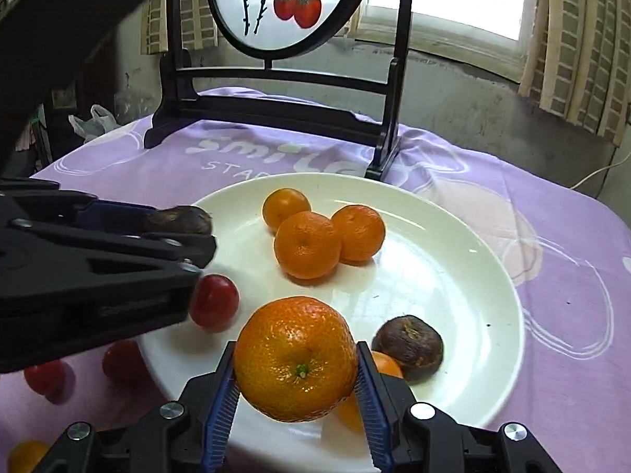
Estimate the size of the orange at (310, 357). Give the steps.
True size: about 4.1 cm
Edge pixels: (233, 367), (355, 352)
Size in the image = sqrt((355 - 233)^2 + (367 - 352)^2) = 123 px
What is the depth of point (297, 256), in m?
0.208
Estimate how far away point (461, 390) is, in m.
0.159
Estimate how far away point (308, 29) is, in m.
0.290
